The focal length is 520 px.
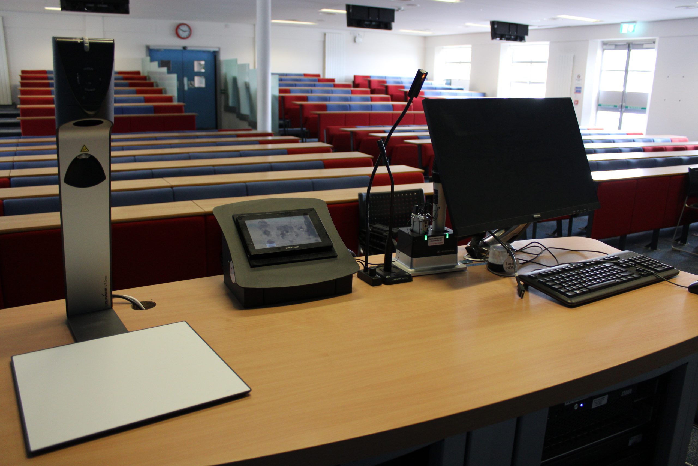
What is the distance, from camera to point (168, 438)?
2.57ft

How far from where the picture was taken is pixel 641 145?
276 inches

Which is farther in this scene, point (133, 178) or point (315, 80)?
point (315, 80)

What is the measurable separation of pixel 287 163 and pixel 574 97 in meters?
10.8

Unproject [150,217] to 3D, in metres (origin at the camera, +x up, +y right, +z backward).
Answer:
(0.07, -0.90, -2.32)

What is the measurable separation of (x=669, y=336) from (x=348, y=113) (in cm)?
850

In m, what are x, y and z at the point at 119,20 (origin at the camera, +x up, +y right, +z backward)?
(5.49, -5.95, -13.34)

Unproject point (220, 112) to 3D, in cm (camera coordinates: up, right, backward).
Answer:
(306, -324, -1306)

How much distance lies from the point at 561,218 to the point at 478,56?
42.2 ft

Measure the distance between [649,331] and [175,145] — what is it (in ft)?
16.7

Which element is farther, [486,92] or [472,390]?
[486,92]

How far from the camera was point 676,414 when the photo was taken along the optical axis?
1.43 meters

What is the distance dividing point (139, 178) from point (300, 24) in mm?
12563

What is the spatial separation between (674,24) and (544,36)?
11.3 ft

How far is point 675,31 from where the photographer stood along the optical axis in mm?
10570

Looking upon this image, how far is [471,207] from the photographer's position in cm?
135

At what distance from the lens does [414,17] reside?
12344 millimetres

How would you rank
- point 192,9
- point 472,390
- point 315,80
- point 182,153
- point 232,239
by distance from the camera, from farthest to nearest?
point 315,80 → point 192,9 → point 182,153 → point 232,239 → point 472,390

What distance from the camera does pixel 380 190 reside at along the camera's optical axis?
273 cm

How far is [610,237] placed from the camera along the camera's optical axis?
164 inches

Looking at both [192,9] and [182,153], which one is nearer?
[182,153]

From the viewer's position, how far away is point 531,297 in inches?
54.7

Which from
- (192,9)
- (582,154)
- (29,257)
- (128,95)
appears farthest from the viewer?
(192,9)
